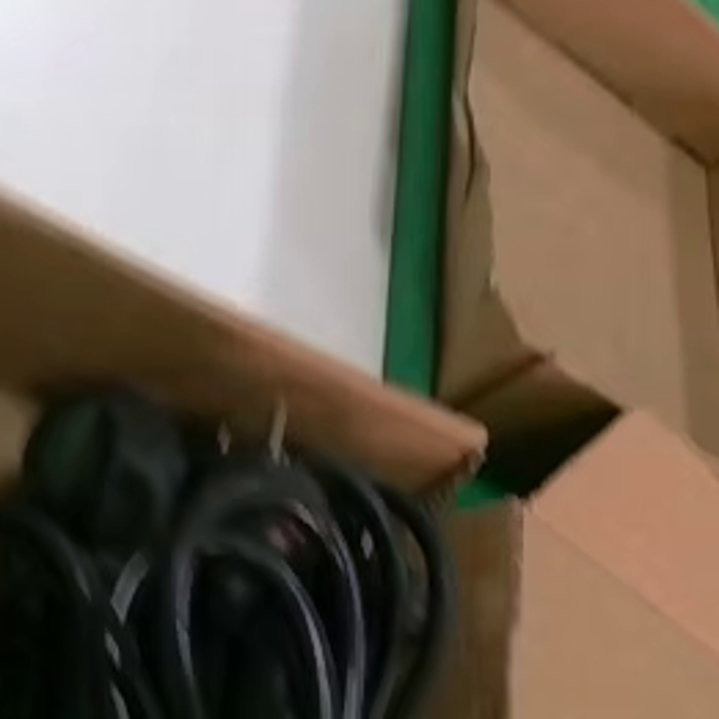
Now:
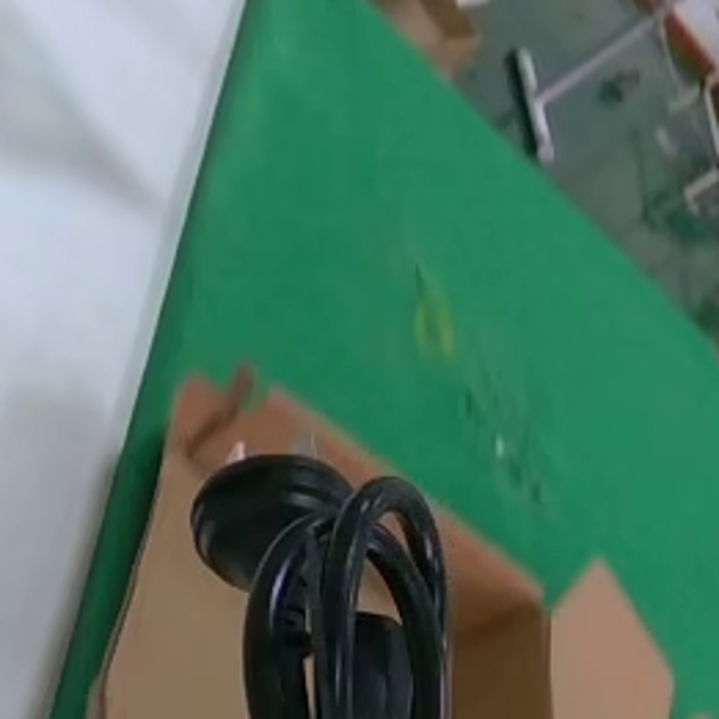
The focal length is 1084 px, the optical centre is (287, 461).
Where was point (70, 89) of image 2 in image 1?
out of view
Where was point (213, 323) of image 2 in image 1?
out of view
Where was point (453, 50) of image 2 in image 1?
out of view
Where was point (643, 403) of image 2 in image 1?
out of view
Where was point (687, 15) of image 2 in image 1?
out of view
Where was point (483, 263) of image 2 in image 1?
out of view
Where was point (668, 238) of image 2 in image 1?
out of view
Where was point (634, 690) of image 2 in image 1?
out of view
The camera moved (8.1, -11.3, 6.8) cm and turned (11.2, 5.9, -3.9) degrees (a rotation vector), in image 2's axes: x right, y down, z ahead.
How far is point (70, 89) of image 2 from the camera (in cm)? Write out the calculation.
Same point in image 1: out of view, so can't triangulate
Depth by eye ≈ 51.9 cm
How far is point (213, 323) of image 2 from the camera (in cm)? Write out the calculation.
Same point in image 1: out of view, so can't triangulate
Depth by eye ≈ 49.7 cm
